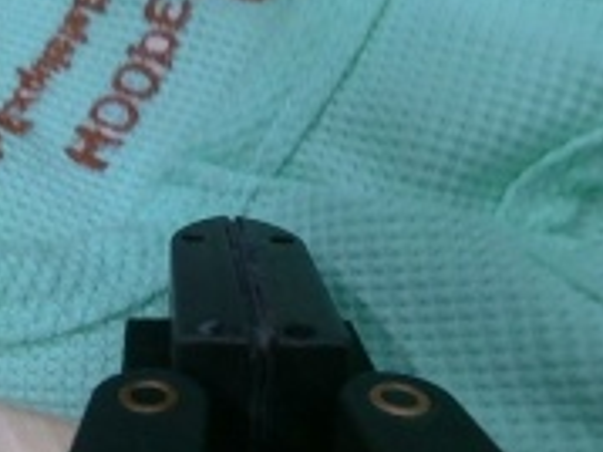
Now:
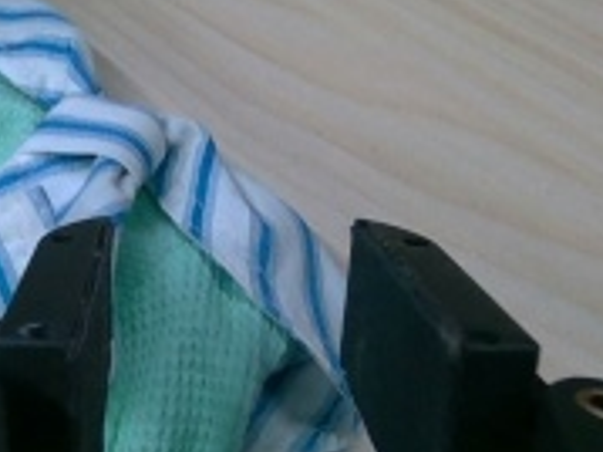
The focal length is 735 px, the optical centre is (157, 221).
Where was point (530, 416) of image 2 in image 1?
on the gripper
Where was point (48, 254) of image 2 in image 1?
on the gripper
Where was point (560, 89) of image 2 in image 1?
out of view
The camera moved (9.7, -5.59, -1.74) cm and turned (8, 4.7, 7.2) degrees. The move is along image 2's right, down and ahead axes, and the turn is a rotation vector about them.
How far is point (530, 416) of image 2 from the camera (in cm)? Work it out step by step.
Match in image 1: it moves with the camera, so can't triangulate
Depth by eye: about 6.9 cm
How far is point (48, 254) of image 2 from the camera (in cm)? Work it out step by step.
Match in image 1: it moves with the camera, so can't triangulate
Depth by eye: about 8.9 cm
